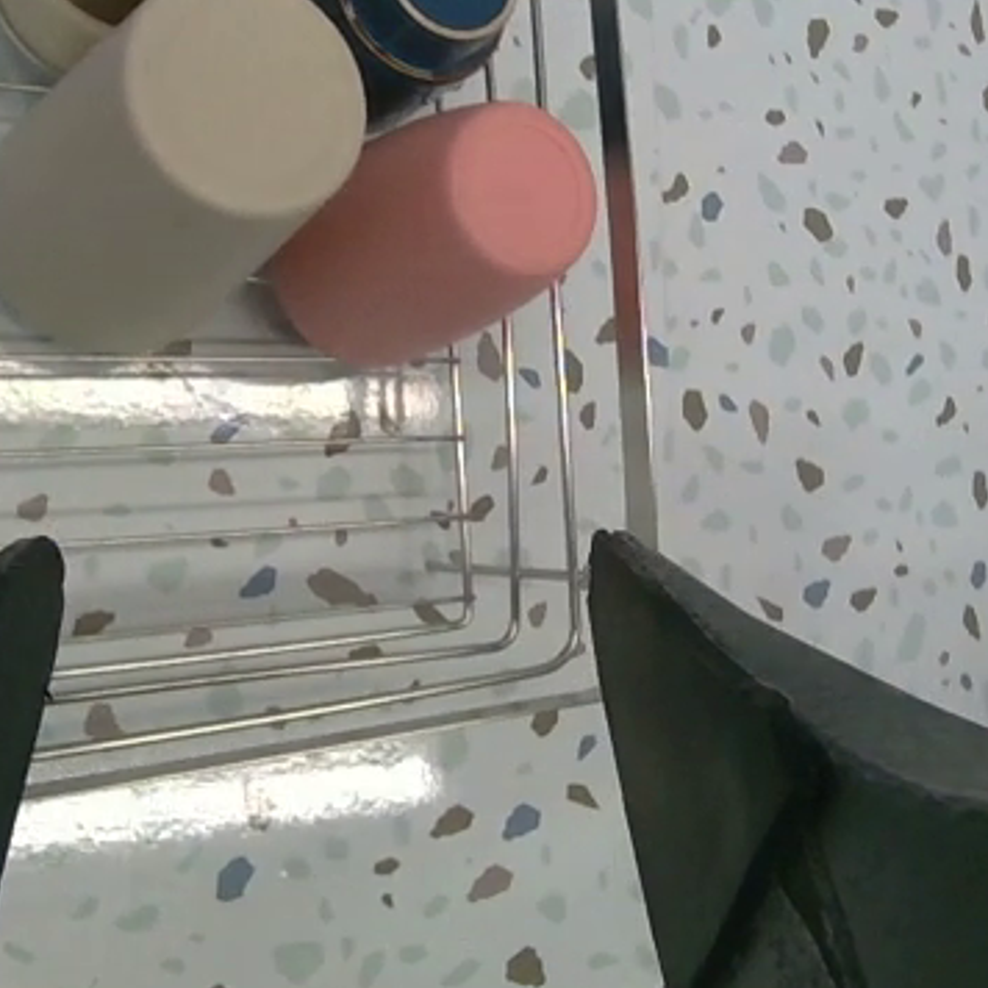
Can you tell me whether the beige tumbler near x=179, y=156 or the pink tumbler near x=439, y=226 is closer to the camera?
That's the beige tumbler.

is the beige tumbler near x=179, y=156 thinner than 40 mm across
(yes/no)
no

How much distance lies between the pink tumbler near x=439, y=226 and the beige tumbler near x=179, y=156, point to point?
Best guess: 8.8 cm.

